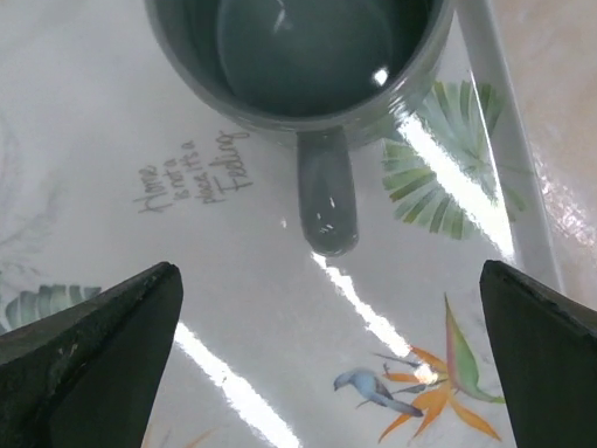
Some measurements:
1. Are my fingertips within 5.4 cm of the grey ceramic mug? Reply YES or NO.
NO.
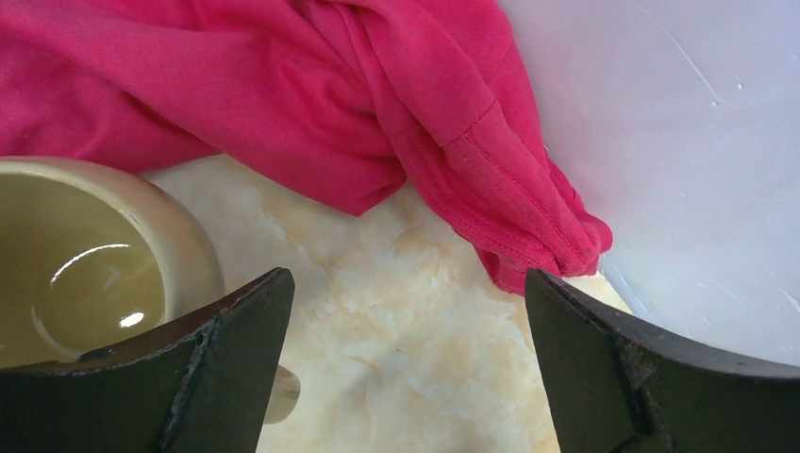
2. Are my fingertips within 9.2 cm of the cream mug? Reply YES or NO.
NO.
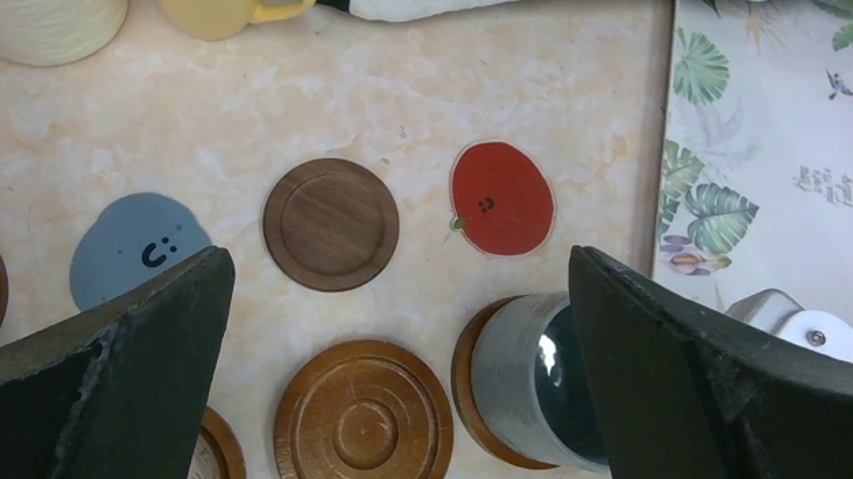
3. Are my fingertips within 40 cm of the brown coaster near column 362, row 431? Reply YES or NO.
YES.
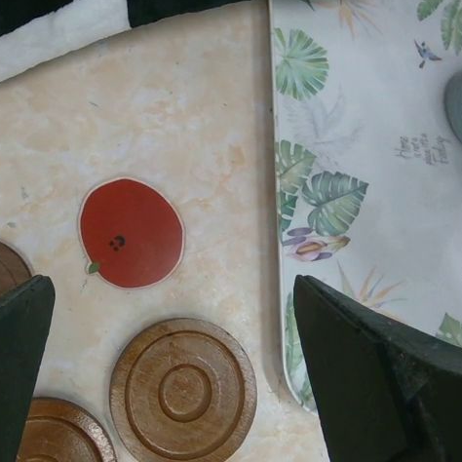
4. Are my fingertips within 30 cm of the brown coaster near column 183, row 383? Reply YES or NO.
YES.
